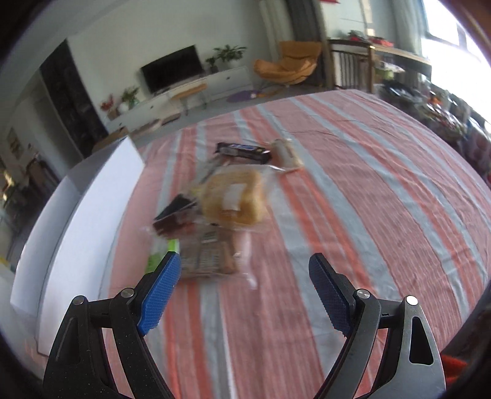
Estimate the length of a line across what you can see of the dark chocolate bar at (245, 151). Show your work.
Actual size ≈ 10.7 cm
Opposite edges: (216, 145), (271, 157)
Size in pixels = √((271 - 216)² + (157 - 145)²) = 56 px
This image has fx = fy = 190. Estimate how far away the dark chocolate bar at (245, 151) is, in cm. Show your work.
Distance from the camera = focal length × actual size / size in pixels = 190 × 10.7 / 56 = 36.3 cm
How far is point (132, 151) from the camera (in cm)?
40.1
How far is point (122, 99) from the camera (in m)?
2.183
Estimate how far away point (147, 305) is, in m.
0.065
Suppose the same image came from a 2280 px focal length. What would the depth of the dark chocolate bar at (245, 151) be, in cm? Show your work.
Distance from the camera = focal length × actual size / size in pixels = 2280 × 10.7 / 56 = 435.6 cm
